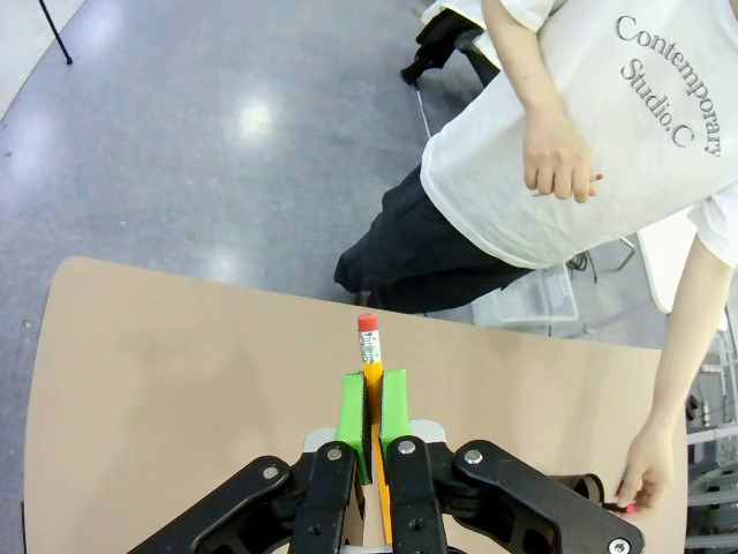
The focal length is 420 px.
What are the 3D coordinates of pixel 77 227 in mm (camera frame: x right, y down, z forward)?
(-1030, -195, 1188)

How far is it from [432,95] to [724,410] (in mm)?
3706

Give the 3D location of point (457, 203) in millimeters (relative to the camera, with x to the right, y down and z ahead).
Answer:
(134, -131, 666)

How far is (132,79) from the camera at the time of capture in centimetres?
143.9

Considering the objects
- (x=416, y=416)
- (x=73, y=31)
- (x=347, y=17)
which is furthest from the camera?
(x=347, y=17)

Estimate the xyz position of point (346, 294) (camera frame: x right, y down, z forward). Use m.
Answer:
(-0.105, 0.039, 1.556)

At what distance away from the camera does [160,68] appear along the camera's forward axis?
151.2cm

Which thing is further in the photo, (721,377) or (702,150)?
(721,377)

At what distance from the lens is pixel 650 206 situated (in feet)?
1.514

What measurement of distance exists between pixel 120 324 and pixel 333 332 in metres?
0.241

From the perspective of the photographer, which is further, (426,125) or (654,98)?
(426,125)

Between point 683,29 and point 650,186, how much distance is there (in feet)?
0.671

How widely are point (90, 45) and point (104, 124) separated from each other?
53.7 cm

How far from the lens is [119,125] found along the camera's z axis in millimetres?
1359

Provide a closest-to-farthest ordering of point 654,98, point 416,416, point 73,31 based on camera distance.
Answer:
point 654,98 → point 416,416 → point 73,31

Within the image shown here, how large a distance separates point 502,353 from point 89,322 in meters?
0.532

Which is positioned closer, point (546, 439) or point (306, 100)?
point (546, 439)

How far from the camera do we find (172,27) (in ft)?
5.268

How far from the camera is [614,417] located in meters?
0.653

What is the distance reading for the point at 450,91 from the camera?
226.3 centimetres

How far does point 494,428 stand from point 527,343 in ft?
0.490

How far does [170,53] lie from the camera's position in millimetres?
1556

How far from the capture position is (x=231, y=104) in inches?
63.21
